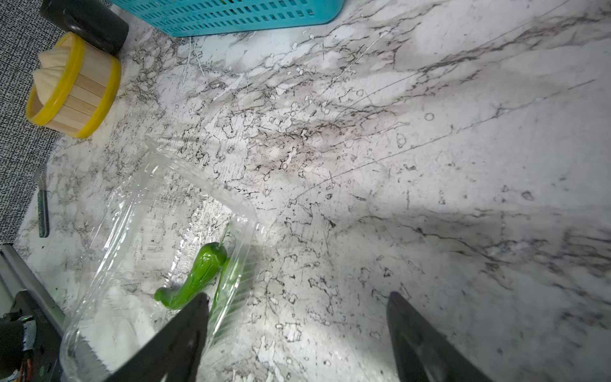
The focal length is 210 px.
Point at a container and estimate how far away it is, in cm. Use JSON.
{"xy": [86, 80], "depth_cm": 35.9}
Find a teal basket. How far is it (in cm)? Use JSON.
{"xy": [187, 17], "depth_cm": 26.0}
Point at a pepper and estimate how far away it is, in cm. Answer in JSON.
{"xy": [211, 258], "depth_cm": 16.5}
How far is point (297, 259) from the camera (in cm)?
16.3
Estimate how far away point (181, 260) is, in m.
0.217
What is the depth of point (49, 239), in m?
0.369
